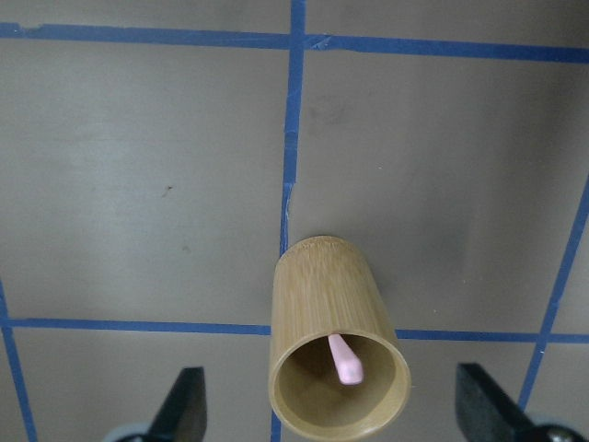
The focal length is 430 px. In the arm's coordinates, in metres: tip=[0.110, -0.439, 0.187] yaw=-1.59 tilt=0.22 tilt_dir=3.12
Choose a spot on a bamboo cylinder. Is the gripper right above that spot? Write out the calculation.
Bamboo cylinder: pixel (326, 295)
Where the gripper would land: (311, 219)
Gap right in the picture ≈ 0.006 m
Gap up in the picture ≈ -0.021 m
Picture right, in the arm's axes = (cos(yaw), sin(yaw)) = (cos(-1.59), sin(-1.59)) = (-0.019, -1.000)
Picture up, in the arm's axes = (-sin(yaw), cos(yaw)) = (1.000, -0.019)
Move = gap right × picture right + gap up × picture up = 0.006 × (-0.019, -1.000) + (-0.021) × (1.000, -0.019) = (-0.021, -0.006) m
Target = tip + move = (0.110, -0.439) + (-0.021, -0.006) = (0.089, -0.445) m
Distance to move = √((-0.021)² + (-0.006)²) = 0.022 m
Lined up (within 0.02 m)? 0.022 ≥ 0.02, so no
